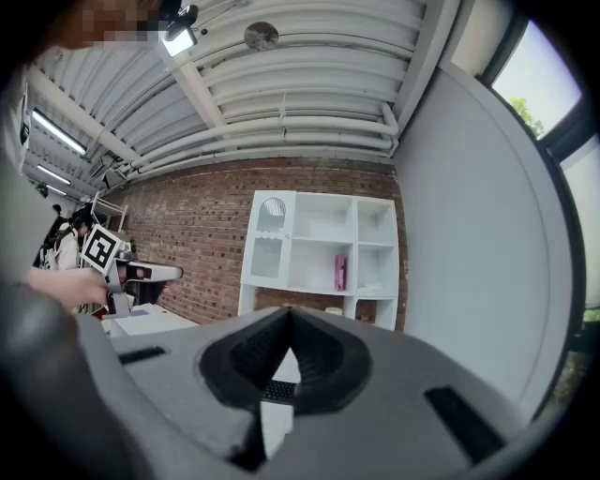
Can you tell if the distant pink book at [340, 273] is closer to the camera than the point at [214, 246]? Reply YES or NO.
YES.
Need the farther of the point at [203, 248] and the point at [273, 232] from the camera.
The point at [203, 248].
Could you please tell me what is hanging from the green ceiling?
The ceiling is actually white rather than green, and it has lights and pipes on it.
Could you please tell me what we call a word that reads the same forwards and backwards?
A palindrome
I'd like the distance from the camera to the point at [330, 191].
1.3 meters.
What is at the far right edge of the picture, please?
A window with a dark frame
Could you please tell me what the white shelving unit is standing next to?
The white shelving unit is standing against a brick wall.
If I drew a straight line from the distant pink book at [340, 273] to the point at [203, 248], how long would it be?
1.3 meters.
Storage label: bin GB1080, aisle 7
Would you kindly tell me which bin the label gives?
The label gives bin GB1080.
